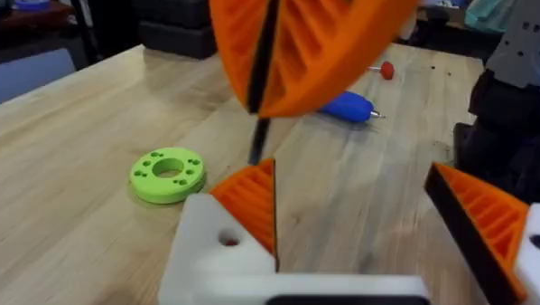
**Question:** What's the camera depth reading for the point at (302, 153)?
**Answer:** roughly 479 millimetres

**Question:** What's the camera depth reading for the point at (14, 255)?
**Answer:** roughly 322 millimetres

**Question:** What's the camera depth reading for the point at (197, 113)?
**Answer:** roughly 552 millimetres

